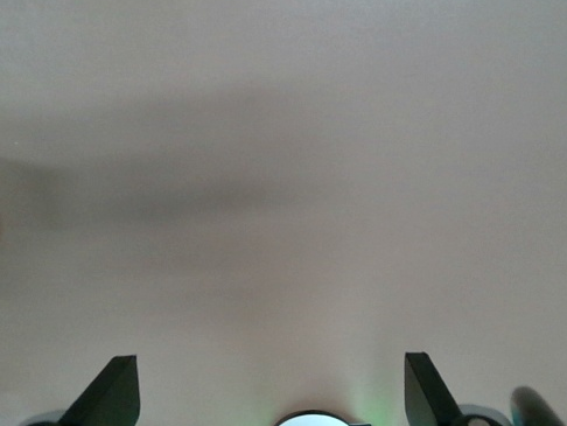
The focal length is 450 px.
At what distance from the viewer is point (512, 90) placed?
501mm

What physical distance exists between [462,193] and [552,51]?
0.612 ft

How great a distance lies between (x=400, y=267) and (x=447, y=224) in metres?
0.08

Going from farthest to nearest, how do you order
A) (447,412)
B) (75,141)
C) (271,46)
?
(75,141), (271,46), (447,412)

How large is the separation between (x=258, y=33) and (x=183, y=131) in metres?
0.14

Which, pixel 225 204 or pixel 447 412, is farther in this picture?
pixel 225 204

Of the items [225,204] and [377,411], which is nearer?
[225,204]

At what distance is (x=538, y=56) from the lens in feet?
1.59

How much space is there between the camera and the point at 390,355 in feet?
2.12

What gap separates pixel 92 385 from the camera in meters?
0.13

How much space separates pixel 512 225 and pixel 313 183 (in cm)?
26.2

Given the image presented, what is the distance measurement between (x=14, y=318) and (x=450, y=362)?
62.0cm

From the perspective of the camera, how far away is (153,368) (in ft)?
2.20

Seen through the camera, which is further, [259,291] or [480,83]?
[259,291]

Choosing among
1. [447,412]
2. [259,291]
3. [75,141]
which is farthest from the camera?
[259,291]

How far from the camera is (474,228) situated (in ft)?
1.86

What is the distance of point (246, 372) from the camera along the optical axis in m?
0.67

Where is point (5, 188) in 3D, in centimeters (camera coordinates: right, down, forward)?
(-34.5, -3.1, 56.9)

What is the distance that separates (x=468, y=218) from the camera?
0.56 m

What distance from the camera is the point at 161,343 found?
2.138 ft

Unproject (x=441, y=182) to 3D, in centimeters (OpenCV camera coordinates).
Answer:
(19.4, -3.7, 54.6)

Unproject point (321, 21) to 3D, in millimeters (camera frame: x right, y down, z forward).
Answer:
(41, -208, 482)

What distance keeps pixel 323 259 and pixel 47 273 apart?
1.210 ft
